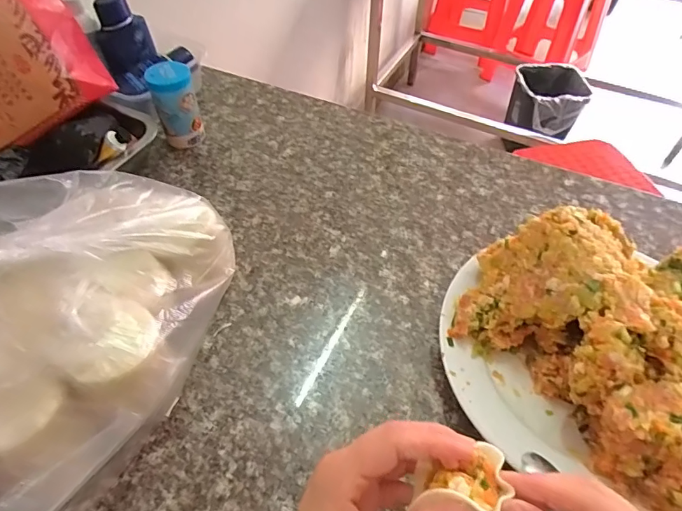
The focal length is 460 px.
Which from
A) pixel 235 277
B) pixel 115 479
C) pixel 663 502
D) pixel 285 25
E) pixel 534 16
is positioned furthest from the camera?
pixel 534 16

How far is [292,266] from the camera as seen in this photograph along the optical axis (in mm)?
454

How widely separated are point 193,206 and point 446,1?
2167 millimetres

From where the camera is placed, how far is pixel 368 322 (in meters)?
0.41

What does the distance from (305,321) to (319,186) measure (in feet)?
0.58

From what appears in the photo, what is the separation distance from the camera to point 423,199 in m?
0.51

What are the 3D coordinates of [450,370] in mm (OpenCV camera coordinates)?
(87, 91, 359)

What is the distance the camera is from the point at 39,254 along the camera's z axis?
0.926 feet

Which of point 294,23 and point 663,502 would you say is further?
point 294,23

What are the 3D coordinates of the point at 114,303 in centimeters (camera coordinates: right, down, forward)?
(-16.8, 3.6, 33.7)

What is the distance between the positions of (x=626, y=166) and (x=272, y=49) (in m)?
0.89

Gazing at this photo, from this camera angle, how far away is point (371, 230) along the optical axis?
0.48 m

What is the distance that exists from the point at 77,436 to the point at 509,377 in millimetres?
315

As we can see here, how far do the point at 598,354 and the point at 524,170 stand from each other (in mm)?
298

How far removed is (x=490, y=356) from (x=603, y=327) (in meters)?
0.10

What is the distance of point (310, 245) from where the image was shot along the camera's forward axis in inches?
18.56

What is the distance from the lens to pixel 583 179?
53.6 centimetres

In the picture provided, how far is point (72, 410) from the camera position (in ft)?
0.97

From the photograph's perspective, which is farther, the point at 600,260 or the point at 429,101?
the point at 429,101

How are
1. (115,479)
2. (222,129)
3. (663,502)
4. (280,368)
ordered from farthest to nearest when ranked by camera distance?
1. (222,129)
2. (280,368)
3. (115,479)
4. (663,502)

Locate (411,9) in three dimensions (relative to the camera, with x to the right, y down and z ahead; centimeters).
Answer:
(27.8, -97.6, 180.5)

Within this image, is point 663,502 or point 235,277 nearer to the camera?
point 663,502

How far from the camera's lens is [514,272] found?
1.200ft
